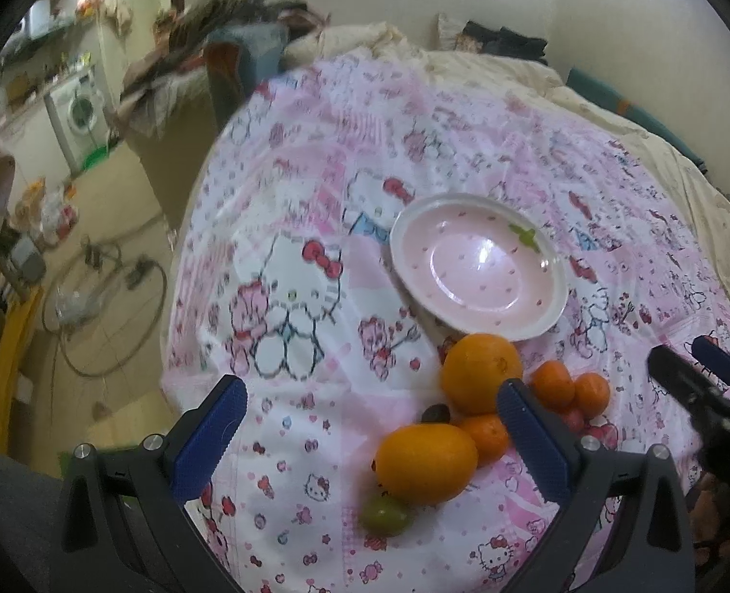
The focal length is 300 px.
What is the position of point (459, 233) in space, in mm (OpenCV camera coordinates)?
(111, -74, 332)

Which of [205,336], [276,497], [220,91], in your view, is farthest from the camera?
[220,91]

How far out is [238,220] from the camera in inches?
11.90

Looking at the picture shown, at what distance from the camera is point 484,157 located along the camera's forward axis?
1.439ft

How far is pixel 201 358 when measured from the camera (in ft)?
0.711

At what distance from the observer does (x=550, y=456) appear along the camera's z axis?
6.0 cm

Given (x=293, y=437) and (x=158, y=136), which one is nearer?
(x=293, y=437)

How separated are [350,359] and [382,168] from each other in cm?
27.5

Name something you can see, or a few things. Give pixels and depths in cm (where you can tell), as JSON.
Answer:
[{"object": "green fruit", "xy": [383, 514], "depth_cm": 14.4}, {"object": "yellow-orange oval fruit", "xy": [427, 463], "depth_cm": 14.4}, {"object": "fan grille", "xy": [104, 313]}]

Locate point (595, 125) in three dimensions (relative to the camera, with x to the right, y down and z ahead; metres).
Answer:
(0.831, -0.619, 0.694)

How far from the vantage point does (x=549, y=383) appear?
0.656ft

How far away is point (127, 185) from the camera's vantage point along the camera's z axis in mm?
1161

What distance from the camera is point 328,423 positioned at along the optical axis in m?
0.191

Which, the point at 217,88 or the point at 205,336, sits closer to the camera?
the point at 205,336

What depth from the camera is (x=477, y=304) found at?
27.8cm

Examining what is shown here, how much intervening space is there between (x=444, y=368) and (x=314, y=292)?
121 mm

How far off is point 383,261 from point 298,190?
0.131m

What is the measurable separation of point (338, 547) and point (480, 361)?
0.524 ft
